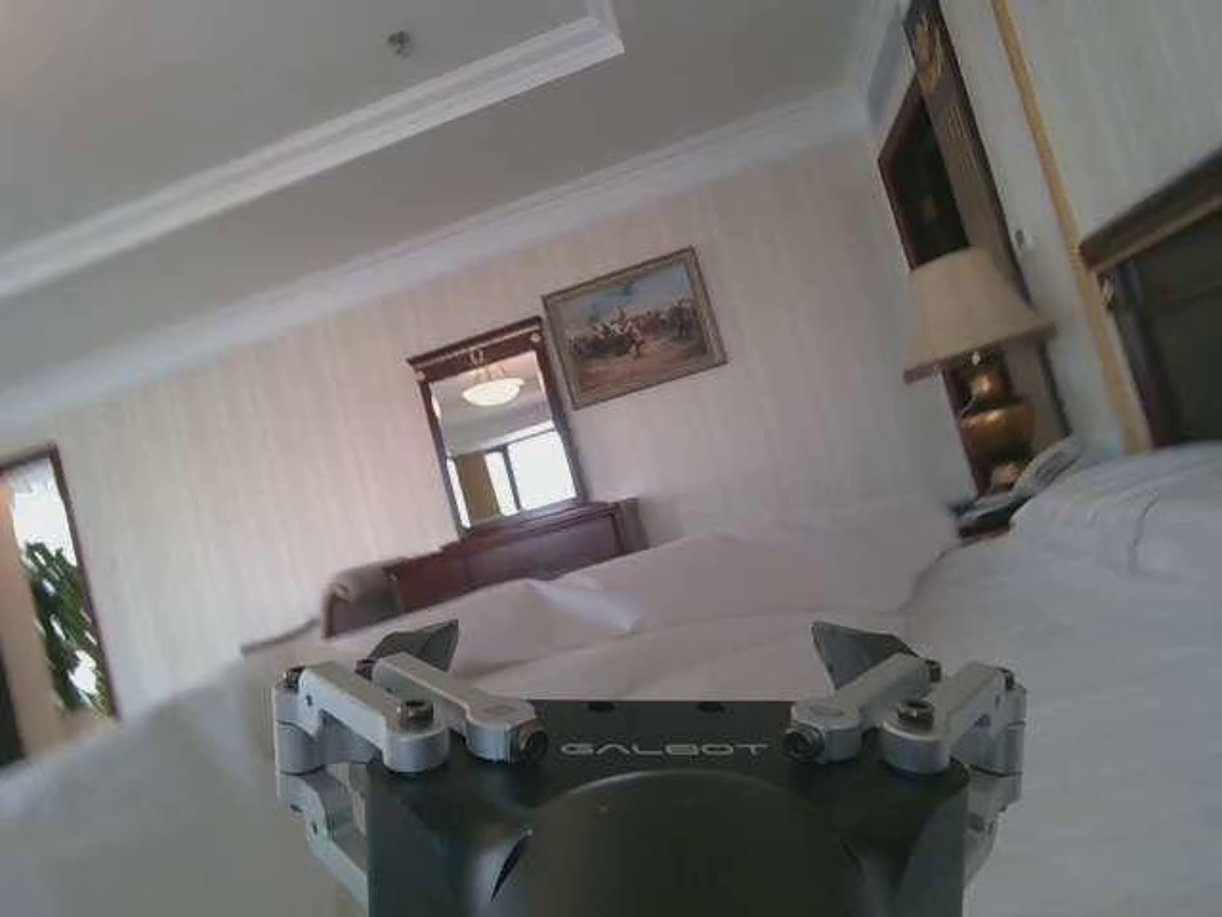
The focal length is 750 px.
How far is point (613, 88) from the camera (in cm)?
300.6
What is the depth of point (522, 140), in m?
3.215
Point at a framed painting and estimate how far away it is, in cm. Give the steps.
Pixel: (634, 329)
Opposite edges: (558, 351), (709, 305)
Size in pixels = √((709 - 558)² + (351 - 305)²) = 158 px
True size ≈ 78.6 cm
Depth = focal length · true size / size in pixels = 750 · 78.6 / 158 = 373.1 cm
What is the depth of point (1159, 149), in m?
1.499
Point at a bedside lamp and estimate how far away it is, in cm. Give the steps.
Pixel: (974, 314)
Opposite edges: (915, 269), (1034, 424)
Size in pixels = √((1034 - 915)² + (424 - 269)²) = 195 px
True size ≈ 58.0 cm
Depth = focal length · true size / size in pixels = 750 · 58.0 / 195 = 223.1 cm
